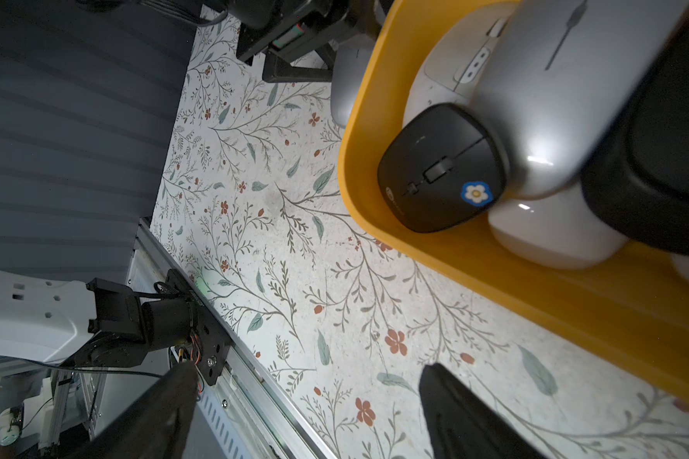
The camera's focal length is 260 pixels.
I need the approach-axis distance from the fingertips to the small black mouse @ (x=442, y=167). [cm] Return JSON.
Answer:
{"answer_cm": 6.3}
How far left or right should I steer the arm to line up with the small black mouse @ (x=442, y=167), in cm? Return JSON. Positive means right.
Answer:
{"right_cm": 6.3}
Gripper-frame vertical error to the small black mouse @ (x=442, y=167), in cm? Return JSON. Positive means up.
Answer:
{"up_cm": 5.6}
